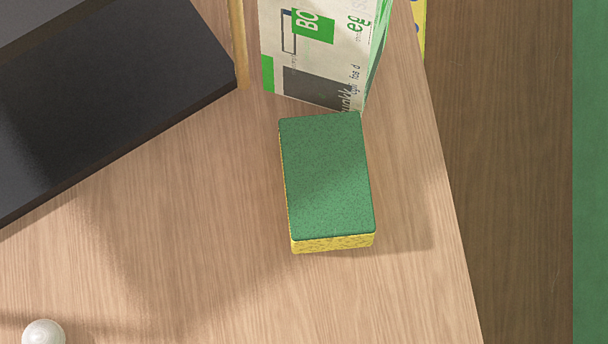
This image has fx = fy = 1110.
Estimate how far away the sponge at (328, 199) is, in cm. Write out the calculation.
True size ≈ 9.4 cm
Edges: (319, 114), (334, 250)
Size in the image = √((334 - 319)² + (250 - 114)²) = 137 px
Distance from the camera = focal length × true size / size in the image = 1110 × 9.4 / 137 = 76.2 cm
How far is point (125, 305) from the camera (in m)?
0.760
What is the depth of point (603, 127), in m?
1.291
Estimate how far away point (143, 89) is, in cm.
79.6
